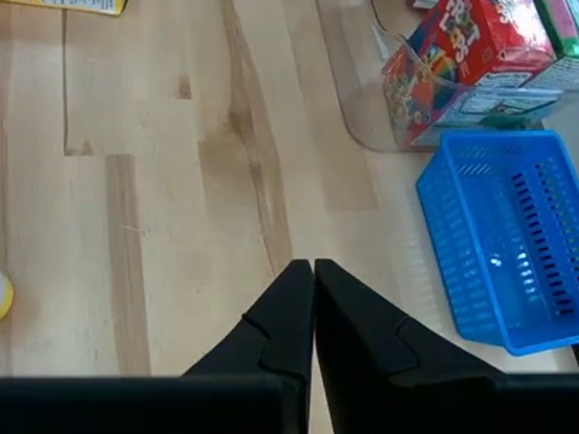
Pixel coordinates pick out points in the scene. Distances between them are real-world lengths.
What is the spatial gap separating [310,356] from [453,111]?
0.982ft

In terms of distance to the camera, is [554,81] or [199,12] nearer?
[554,81]

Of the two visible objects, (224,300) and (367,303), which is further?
(224,300)

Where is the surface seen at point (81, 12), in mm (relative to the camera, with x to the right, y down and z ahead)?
(-154, -152, 336)

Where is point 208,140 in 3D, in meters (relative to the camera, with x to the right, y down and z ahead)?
(-0.058, -0.055, 0.332)

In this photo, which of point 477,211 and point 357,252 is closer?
point 357,252

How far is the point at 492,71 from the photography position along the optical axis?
288mm

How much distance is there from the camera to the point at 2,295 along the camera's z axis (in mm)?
238

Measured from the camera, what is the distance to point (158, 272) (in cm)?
29.0

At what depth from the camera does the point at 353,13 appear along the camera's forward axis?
42.3 centimetres

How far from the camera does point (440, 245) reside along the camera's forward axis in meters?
0.350

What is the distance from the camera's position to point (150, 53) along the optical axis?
1.121ft

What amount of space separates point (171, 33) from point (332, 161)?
0.159 meters

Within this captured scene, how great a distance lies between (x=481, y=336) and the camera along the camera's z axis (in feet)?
1.033

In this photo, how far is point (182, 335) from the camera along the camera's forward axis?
28.2 centimetres

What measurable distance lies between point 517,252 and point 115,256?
30.7cm

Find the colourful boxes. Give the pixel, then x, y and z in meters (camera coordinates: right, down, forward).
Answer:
[494,37], at (0.123, -0.108, 0.278)
